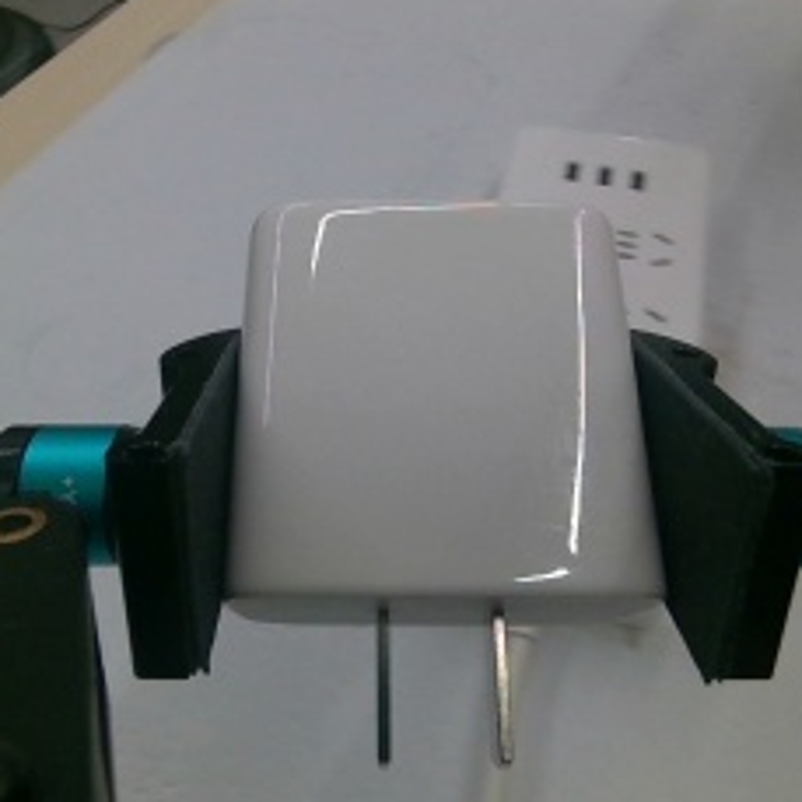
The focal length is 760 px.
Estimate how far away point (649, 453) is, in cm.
9.2
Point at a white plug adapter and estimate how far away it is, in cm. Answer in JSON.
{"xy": [439, 488], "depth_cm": 8.9}
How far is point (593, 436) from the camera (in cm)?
9.1
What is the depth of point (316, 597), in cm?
8.6
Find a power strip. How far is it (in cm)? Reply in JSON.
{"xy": [635, 180], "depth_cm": 33.2}
